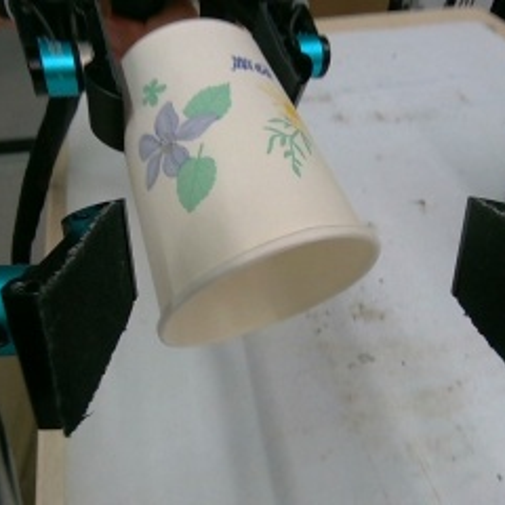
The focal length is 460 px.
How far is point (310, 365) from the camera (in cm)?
25.3
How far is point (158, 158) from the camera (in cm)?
11.8
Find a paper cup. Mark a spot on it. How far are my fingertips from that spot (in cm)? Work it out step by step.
Where the fingertips would meet: at (294, 278), depth ~ 11.2 cm
Paper cup: at (259, 243), depth ~ 10.2 cm
Ahead = object depth - fingertip depth = 10.2 - 11.2 = -1.0 cm
Right of the fingertips ~ -0.8 cm
Down from the fingertips ~ -0.9 cm
Straight-line distance = sqrt(ahead**2 + right**2 + down**2) = sqrt((-1.0)**2 + (-0.8)**2 + (-0.9)**2) = 1.6 cm
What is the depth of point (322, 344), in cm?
26.2
